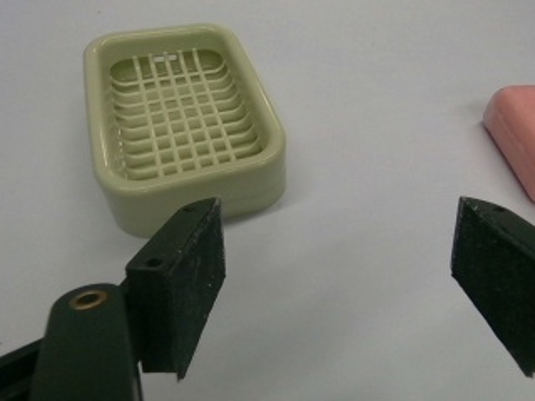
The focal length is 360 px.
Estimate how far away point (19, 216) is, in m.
0.171
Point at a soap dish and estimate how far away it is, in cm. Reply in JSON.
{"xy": [189, 139], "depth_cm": 18.6}
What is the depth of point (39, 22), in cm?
26.1
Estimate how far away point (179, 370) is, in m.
0.072
